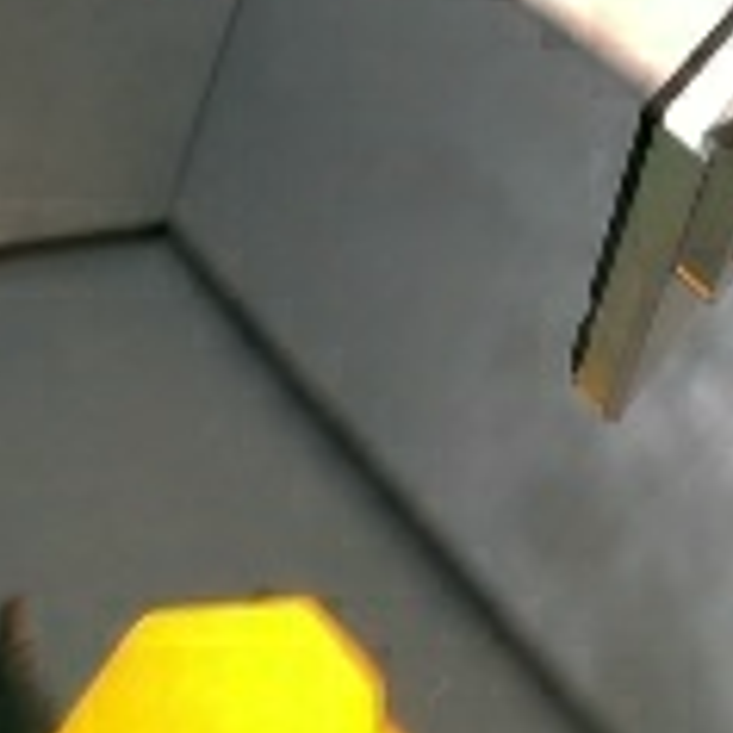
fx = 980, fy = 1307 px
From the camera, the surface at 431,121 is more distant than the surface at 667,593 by 4.0 inches.
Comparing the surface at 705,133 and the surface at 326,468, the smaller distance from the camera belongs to the surface at 705,133.
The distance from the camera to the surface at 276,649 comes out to 8.1 inches.
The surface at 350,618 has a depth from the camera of 15.2 inches.
